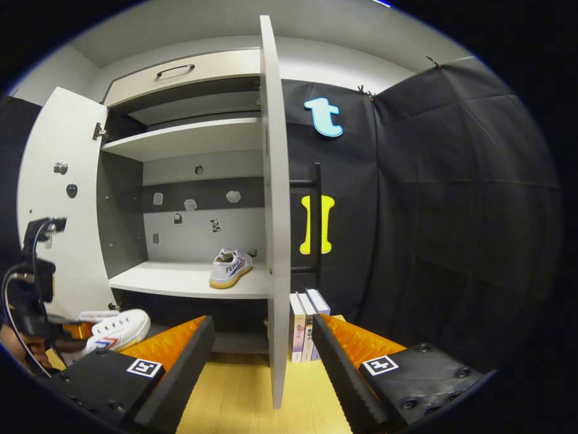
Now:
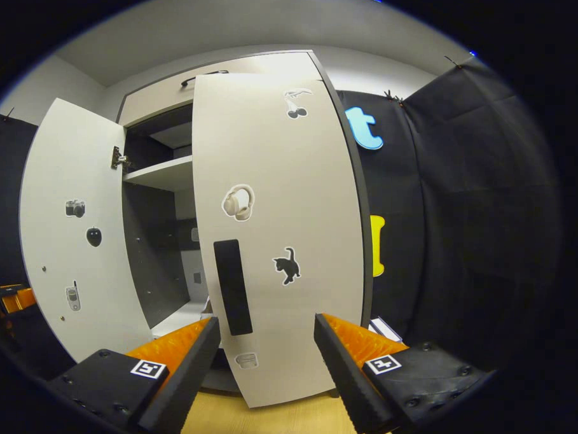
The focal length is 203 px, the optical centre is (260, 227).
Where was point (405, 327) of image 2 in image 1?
[356, 311]
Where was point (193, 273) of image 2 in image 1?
[152, 234]
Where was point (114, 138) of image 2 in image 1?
[99, 116]
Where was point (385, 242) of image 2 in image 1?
[333, 222]
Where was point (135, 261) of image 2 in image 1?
[102, 216]
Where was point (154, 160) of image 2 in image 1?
[128, 133]
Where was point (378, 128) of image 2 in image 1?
[341, 118]
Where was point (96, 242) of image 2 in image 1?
[72, 195]
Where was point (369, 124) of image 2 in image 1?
[332, 114]
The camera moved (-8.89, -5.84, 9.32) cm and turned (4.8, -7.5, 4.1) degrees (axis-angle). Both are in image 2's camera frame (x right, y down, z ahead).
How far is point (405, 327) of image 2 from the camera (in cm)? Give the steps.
Same point in image 1: (356, 311)
Lens distortion: too large to triangulate
Estimated depth ≈ 82.9 cm
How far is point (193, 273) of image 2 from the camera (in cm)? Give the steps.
Same point in image 1: (152, 234)
Lens distortion: too large to triangulate
Estimated depth ≈ 67.0 cm
